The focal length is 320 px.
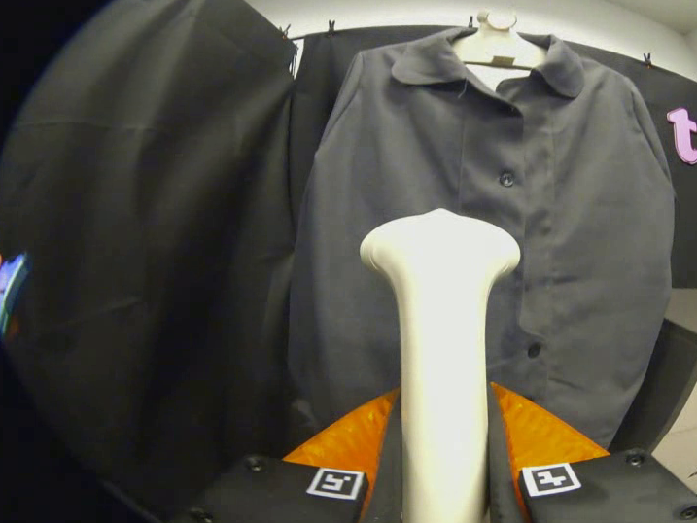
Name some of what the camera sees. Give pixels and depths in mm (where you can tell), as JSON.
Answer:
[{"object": "pale hanger", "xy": [499, 44]}, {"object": "garment steamer", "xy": [440, 383], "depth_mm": 106}, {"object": "shirt", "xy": [588, 209], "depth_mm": 273}]

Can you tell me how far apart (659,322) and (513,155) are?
11.61 inches

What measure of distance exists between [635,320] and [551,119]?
0.30 meters

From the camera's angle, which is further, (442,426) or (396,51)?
(396,51)

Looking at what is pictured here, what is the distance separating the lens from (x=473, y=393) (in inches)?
4.04

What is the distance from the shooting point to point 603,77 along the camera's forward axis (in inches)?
10.52

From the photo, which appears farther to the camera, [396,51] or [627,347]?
[396,51]

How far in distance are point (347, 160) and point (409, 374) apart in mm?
288

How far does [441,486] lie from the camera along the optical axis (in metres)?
0.07

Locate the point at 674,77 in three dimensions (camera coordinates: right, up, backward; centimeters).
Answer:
(134.8, 102.4, -59.6)

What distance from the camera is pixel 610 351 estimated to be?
0.26m

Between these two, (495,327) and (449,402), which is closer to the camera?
(449,402)

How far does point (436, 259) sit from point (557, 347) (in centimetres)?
25.3

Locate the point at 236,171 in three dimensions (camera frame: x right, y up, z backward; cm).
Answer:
(-35.8, 30.1, -89.9)

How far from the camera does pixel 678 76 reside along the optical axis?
58.5 centimetres

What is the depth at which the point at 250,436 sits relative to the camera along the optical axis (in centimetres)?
82.9

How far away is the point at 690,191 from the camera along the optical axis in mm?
661

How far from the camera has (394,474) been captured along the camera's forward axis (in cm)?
7.4
